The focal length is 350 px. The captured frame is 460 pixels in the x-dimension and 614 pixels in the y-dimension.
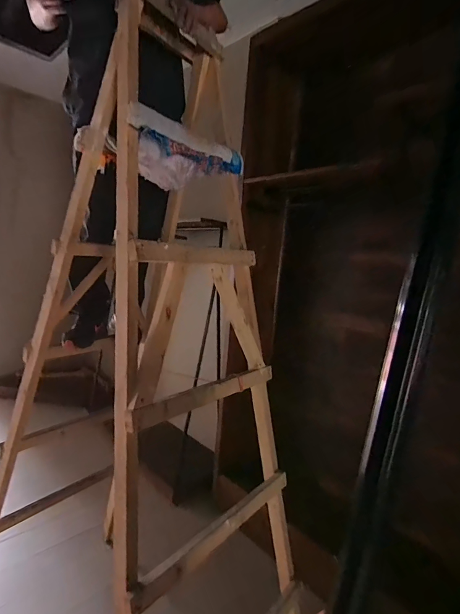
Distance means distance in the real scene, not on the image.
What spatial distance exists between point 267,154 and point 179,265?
161.8cm

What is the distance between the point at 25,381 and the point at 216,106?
1.175 meters

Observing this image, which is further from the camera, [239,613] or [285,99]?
[285,99]

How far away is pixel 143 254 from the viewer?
0.854 meters

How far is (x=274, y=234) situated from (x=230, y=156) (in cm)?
93.1

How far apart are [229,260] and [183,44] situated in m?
0.753

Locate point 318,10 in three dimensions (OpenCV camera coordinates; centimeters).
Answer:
(41.4, -138.1, 163.4)

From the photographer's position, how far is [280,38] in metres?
1.836

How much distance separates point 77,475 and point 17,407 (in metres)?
0.580

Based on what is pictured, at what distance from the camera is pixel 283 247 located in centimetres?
202.6

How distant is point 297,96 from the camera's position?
6.299 feet

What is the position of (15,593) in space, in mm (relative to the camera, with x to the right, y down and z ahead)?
(-872, 1160, 1420)

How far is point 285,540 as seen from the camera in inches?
49.48

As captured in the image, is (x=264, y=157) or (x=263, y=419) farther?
(x=264, y=157)

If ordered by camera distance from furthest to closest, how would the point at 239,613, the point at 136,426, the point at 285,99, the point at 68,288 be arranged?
the point at 285,99 > the point at 239,613 > the point at 68,288 > the point at 136,426

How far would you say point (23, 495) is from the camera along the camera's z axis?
1381 mm

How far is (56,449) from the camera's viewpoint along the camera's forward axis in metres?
1.553

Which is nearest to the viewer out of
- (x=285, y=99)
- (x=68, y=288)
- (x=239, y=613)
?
(x=68, y=288)

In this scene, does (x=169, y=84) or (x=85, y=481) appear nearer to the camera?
(x=169, y=84)

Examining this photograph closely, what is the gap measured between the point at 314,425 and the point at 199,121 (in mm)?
1550

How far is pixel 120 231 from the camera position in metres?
0.855

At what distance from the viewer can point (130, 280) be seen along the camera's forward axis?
0.831 meters

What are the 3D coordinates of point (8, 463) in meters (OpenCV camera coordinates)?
(-0.786, 0.556, 1.241)
